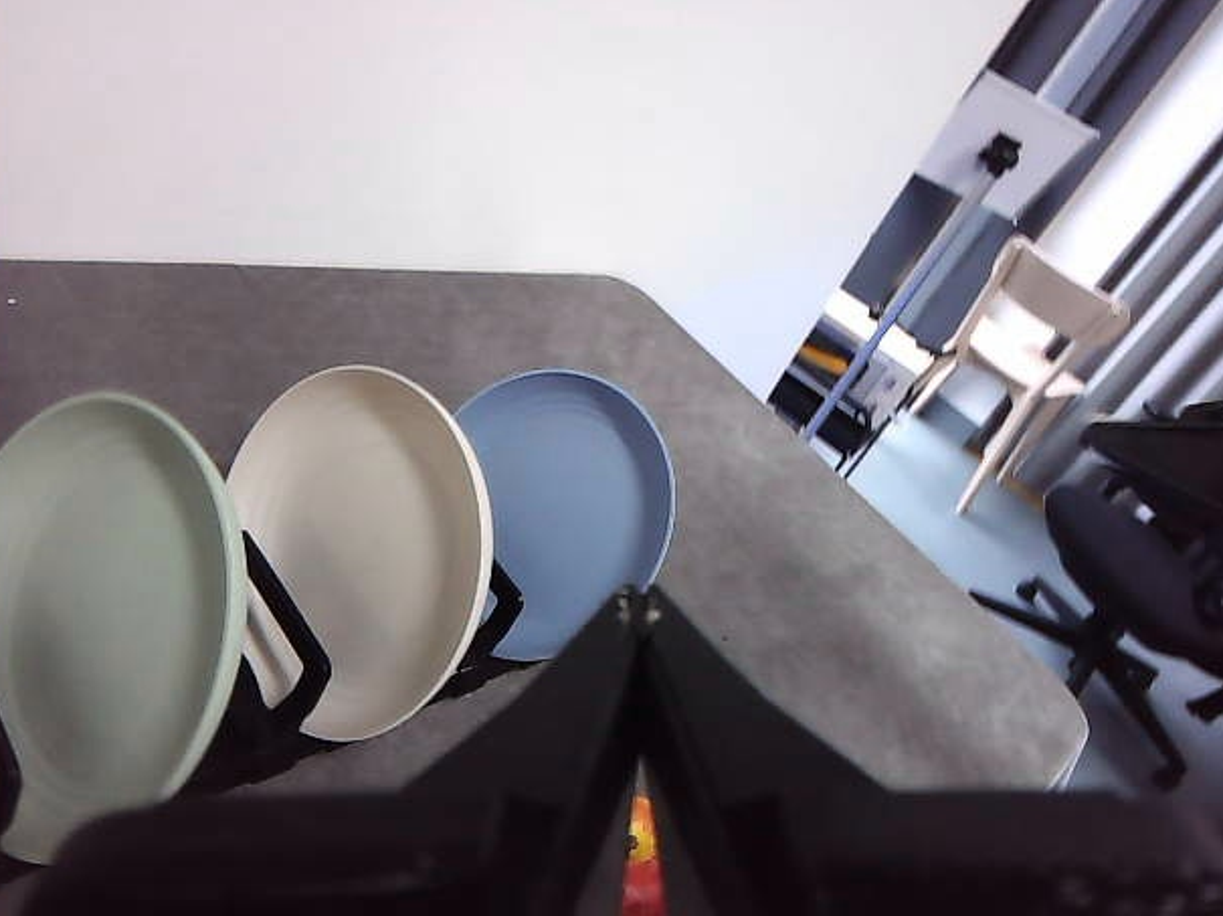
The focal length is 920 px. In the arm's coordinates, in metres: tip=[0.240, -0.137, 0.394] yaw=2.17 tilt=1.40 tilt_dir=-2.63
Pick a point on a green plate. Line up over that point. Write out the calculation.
Green plate: pixel (102, 593)
Going straight down, the gripper lands: below the image
Gap right in the image ≈ -0.141 m
Gap up in the image ≈ 0.223 m
Image right, in the arm's axes = (cos(yaw), sin(yaw)) = (cos(2.17), sin(2.17)) = (-0.564, 0.826)
Image up, in the arm's axes = (-sin(yaw), cos(yaw)) = (-0.826, -0.564)
Move = gap right * image right + gap up * image up = -0.141 * (-0.564, 0.826) + 0.223 * (-0.826, -0.564) = (-0.105, -0.242) m
New position = tip + move = (0.240, -0.137) + (-0.105, -0.242) = (0.135, -0.379) m
Distance to move = sqrt((-0.105)^2 + (-0.242)^2) = 0.264 m
Lined up before moving (within 0.02 m)? 0.264 >= 0.02, so no
